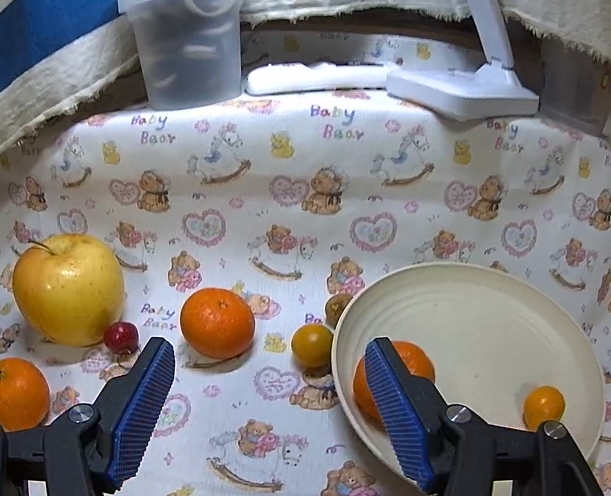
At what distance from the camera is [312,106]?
23.1 cm

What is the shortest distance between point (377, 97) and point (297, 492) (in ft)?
0.88

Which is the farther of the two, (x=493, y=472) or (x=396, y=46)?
(x=396, y=46)

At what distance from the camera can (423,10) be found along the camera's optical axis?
274mm

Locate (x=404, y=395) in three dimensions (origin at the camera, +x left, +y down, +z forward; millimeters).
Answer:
(-26, 38, 83)

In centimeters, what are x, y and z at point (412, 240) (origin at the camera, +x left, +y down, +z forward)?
(-8.5, -0.6, 27.3)

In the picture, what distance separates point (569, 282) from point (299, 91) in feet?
0.95

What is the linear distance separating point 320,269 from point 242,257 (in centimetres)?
6.4

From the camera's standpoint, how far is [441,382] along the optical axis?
0.672 ft

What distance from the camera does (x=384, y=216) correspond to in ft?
0.87

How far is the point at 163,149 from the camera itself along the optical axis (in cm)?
23.7

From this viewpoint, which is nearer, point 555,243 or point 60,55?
point 60,55

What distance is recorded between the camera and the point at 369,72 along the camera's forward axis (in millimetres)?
268

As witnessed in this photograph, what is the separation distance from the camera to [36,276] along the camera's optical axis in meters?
0.19

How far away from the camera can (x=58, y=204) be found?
267mm

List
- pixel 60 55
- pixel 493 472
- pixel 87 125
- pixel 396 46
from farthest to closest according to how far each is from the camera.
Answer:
pixel 396 46
pixel 87 125
pixel 60 55
pixel 493 472

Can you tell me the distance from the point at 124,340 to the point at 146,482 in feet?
0.33

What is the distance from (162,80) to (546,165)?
0.31 m

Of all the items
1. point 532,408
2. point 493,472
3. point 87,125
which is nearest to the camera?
point 493,472

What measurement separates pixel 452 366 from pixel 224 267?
19.2 cm

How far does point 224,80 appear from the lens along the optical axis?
242mm

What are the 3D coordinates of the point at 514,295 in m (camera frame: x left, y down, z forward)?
(-0.174, 0.038, 0.254)
